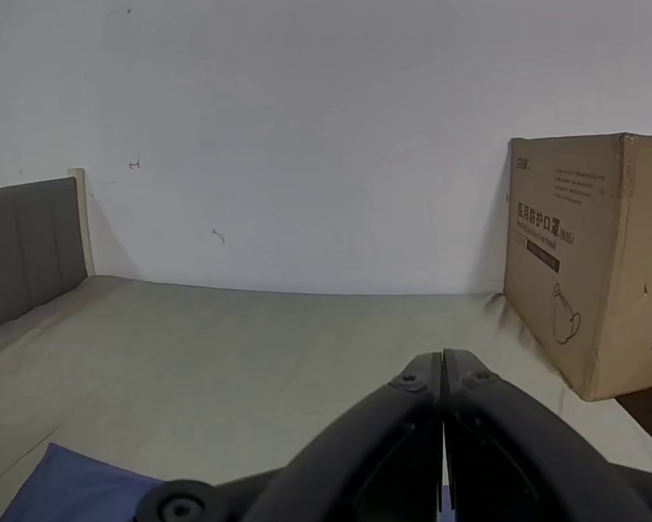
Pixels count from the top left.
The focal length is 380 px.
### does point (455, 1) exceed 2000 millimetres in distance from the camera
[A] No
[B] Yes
A

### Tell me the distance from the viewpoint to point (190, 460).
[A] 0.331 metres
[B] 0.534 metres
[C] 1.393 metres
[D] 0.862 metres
B

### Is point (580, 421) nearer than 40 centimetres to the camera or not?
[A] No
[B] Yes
A

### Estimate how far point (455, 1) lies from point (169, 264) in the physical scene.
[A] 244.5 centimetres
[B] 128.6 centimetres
B

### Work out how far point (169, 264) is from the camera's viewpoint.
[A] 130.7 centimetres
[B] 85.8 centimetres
A

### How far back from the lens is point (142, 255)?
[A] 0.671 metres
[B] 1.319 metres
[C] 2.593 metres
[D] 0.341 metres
B

